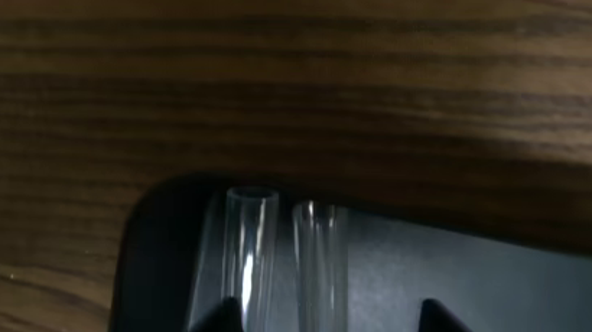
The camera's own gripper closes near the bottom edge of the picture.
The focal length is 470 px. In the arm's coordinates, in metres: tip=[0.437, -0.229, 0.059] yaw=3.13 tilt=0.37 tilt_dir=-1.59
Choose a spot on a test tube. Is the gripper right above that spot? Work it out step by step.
Test tube: at (318, 217)
Spot straight below the gripper: (330, 242)
Error right in the image ≈ -0.004 m
Error up in the image ≈ 0.009 m
Image right, in the arm's axes = (cos(yaw), sin(yaw)) = (cos(3.13), sin(3.13)) = (-1.000, 0.012)
Image up, in the arm's axes = (-sin(yaw), cos(yaw)) = (-0.012, -1.000)
Move = error right × image right + error up × image up = -0.004 × (-1.000, 0.012) + 0.009 × (-0.012, -1.000) = (0.004, -0.009) m
Goal = tip + move = (0.437, -0.229) + (0.004, -0.009) = (0.441, -0.238) m
Length of the move = √(0.004² + (-0.009)²) = 0.010 m
Lined up (within 0.02 m)? 0.010 < 0.02, so yes
